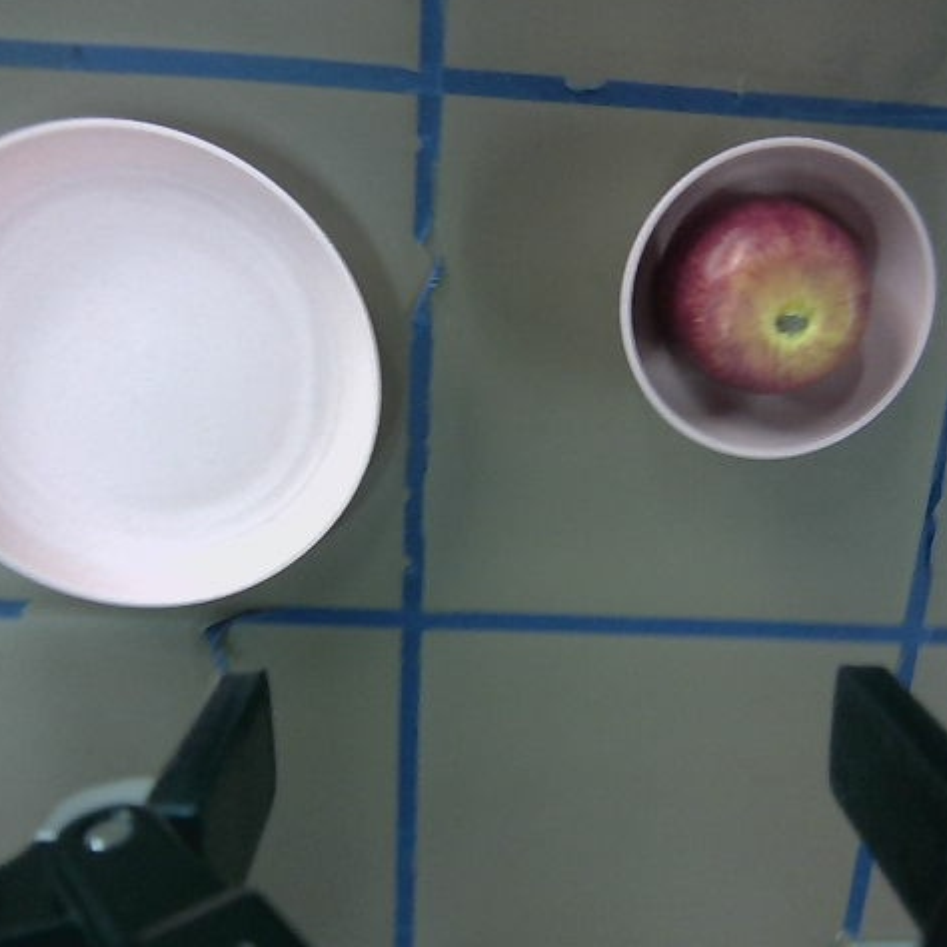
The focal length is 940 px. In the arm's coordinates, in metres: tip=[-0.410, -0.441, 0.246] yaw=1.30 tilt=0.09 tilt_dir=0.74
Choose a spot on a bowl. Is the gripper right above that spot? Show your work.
Bowl: pixel (818, 172)
Spot straight below the gripper: (474, 404)
Offset right in the picture ~ 0.132 m
Offset up in the picture ~ 0.094 m
Picture right, in the arm's axes = (cos(yaw), sin(yaw)) = (cos(1.30), sin(1.30)) = (0.267, 0.964)
Picture up, in the arm's axes = (-sin(yaw), cos(yaw)) = (-0.964, 0.267)
Move = offset right * picture right + offset up * picture up = 0.132 * (0.267, 0.964) + 0.094 * (-0.964, 0.267) = (-0.055, 0.152) m
Target = tip + move = (-0.410, -0.441) + (-0.055, 0.152) = (-0.465, -0.289) m
Length of the move = sqrt((-0.055)**2 + 0.152**2) = 0.162 m
Lined up (within 0.02 m)? 0.162 >= 0.02, so no
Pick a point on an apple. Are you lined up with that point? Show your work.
Apple: pixel (766, 288)
Spot straight below the gripper: (474, 404)
Offset right in the picture ~ 0.103 m
Offset up in the picture ~ 0.052 m
Picture right, in the arm's axes = (cos(yaw), sin(yaw)) = (cos(1.30), sin(1.30)) = (0.267, 0.964)
Picture up, in the arm's axes = (-sin(yaw), cos(yaw)) = (-0.964, 0.267)
Move = offset right * picture right + offset up * picture up = 0.103 * (0.267, 0.964) + 0.052 * (-0.964, 0.267) = (-0.023, 0.113) m
Target = tip + move = (-0.410, -0.441) + (-0.023, 0.113) = (-0.433, -0.328) m
Length of the move = sqrt((-0.023)**2 + 0.113**2) = 0.115 m
Lined up (within 0.02 m)? 0.115 >= 0.02, so no
